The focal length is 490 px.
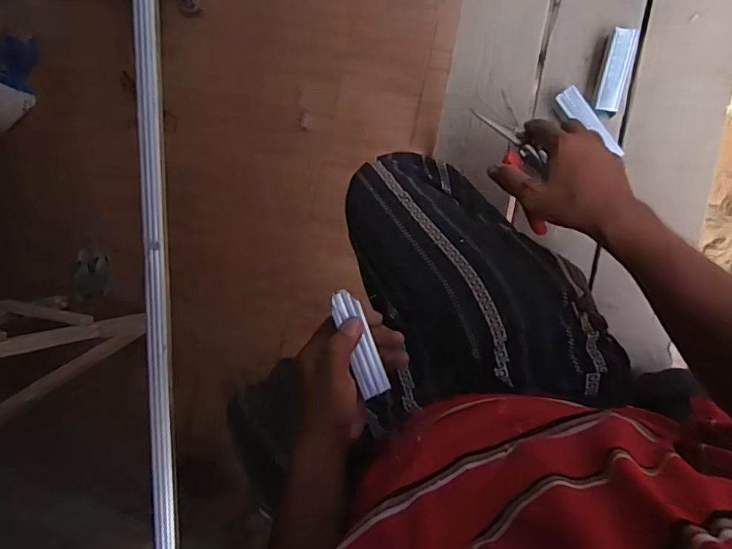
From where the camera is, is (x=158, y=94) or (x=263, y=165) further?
(x=263, y=165)

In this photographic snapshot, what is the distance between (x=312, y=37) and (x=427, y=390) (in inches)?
88.02

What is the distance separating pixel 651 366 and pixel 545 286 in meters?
0.216

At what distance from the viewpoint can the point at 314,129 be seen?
7.596ft

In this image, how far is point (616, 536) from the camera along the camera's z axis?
0.822ft

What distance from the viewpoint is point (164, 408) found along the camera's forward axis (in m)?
0.757

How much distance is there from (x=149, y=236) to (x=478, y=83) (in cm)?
51.6

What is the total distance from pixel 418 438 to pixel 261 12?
2.353 m

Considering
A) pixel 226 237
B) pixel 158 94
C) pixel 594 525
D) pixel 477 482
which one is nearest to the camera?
pixel 594 525

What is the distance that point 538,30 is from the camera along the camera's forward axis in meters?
0.638

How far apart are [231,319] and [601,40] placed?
2259mm

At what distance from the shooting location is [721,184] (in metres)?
2.099

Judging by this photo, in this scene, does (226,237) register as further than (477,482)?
Yes

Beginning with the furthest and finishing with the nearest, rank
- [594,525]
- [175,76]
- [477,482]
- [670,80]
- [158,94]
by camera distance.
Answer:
1. [175,76]
2. [158,94]
3. [670,80]
4. [477,482]
5. [594,525]

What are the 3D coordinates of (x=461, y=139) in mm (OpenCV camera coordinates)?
(130, -183, 662)

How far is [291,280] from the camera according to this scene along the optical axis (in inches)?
102.37

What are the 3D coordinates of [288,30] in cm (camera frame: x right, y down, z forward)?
(-36.8, -115.2, 233.7)

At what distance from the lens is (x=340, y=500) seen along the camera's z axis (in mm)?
469

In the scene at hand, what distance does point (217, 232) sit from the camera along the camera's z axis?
2.485m

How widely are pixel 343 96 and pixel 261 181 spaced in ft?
1.898

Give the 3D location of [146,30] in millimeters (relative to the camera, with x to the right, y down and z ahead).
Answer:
(-308, -341, 700)

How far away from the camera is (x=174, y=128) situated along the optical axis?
7.435 ft
